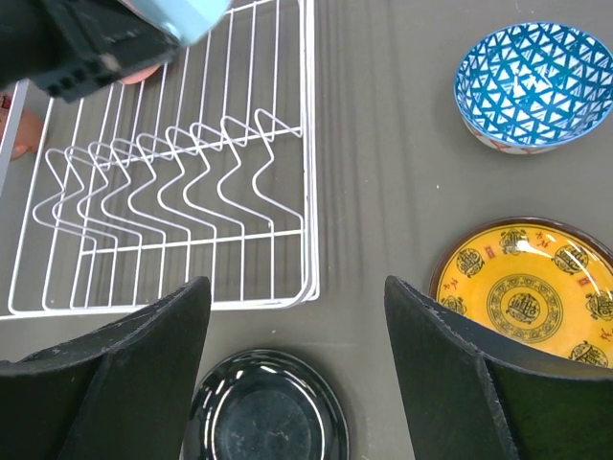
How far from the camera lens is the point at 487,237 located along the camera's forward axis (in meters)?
0.32

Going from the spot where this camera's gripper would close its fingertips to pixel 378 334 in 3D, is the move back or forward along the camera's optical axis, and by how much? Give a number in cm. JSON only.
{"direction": "forward", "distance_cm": 17.8}

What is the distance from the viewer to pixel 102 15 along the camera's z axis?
9.70 inches

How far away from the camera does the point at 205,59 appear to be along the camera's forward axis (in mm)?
472

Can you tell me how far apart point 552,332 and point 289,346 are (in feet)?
0.71

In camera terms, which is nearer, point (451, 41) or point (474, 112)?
point (474, 112)

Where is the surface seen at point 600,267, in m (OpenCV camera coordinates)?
(0.229, 0.027, 0.289)

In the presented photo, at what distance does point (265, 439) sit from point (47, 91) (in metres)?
0.32

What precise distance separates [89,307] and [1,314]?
135 millimetres

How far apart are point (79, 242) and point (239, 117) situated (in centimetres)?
24.1

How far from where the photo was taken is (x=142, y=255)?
412mm

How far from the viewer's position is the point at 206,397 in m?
0.34

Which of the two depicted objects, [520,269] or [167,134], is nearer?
[520,269]

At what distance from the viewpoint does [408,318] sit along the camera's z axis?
0.12 m

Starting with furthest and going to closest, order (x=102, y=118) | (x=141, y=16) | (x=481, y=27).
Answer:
(x=102, y=118) > (x=481, y=27) > (x=141, y=16)

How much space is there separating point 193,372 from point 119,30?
0.817 feet

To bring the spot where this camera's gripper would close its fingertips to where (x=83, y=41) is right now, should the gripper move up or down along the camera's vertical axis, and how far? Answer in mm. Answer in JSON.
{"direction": "up", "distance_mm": 140}

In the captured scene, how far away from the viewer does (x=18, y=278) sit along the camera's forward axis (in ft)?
1.49

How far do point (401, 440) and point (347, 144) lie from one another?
0.905ft

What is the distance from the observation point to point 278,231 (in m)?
0.38

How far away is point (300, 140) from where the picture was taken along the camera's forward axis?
40.3cm

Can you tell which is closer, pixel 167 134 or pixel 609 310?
pixel 609 310

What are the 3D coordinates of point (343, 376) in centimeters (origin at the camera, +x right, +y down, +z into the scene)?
(3.2, 12.4, 32.5)

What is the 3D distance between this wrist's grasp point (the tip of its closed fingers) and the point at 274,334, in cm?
21.8

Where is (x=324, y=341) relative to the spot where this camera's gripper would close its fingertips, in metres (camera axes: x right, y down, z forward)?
(0.020, 0.078, 0.189)

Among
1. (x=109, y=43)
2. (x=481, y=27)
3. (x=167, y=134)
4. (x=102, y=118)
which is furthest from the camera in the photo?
(x=102, y=118)

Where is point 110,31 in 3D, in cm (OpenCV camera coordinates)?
(-13.2, -13.6, 25.0)
